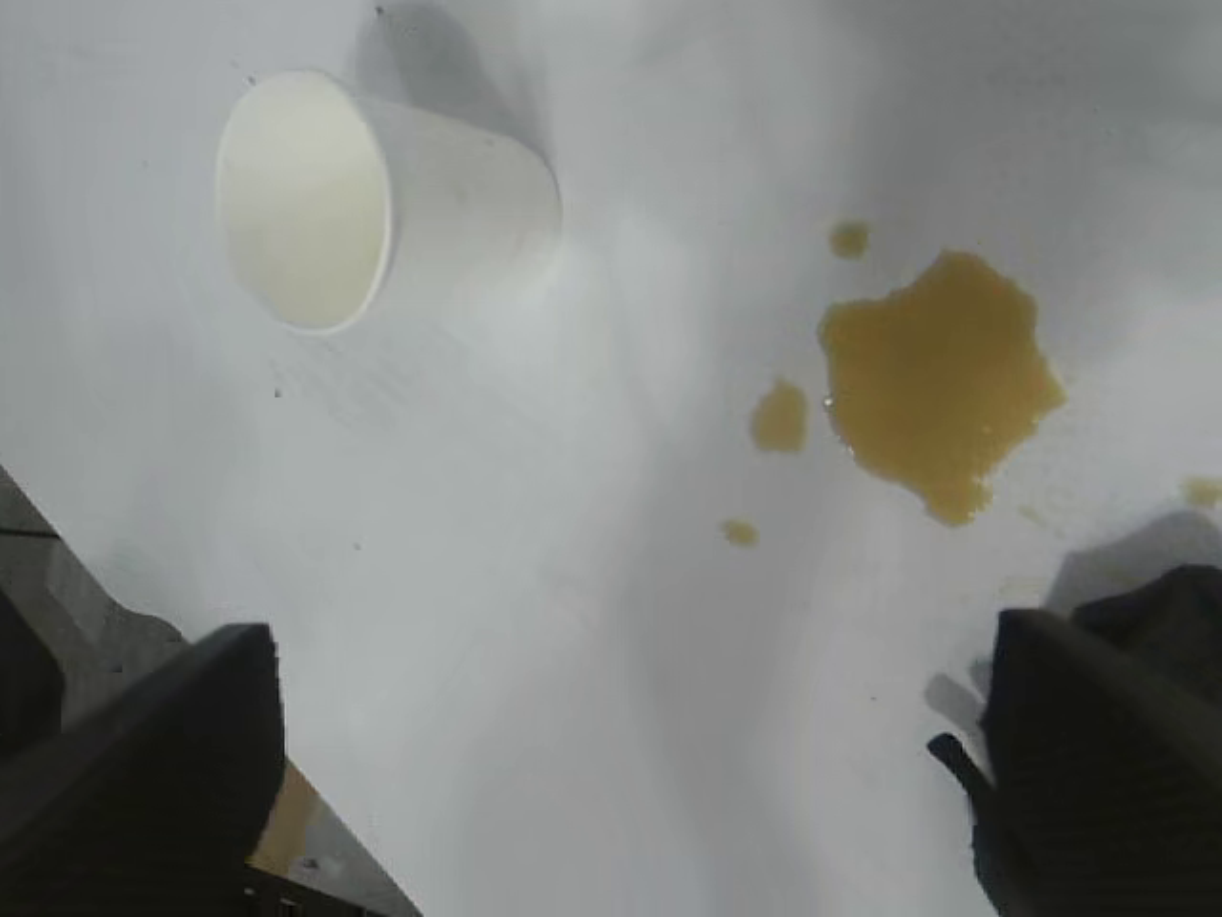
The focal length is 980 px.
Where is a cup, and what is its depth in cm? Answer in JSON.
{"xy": [388, 230], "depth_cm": 22.8}
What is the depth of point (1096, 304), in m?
0.219
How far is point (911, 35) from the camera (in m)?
0.235
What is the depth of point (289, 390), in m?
0.378
